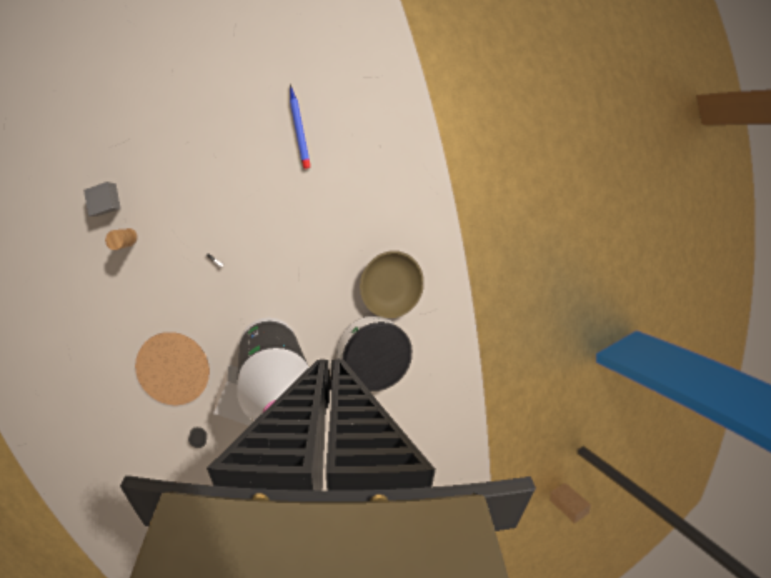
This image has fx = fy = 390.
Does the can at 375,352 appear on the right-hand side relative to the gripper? yes
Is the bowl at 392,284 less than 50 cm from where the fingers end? yes
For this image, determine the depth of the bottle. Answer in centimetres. 30.2
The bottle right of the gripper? no
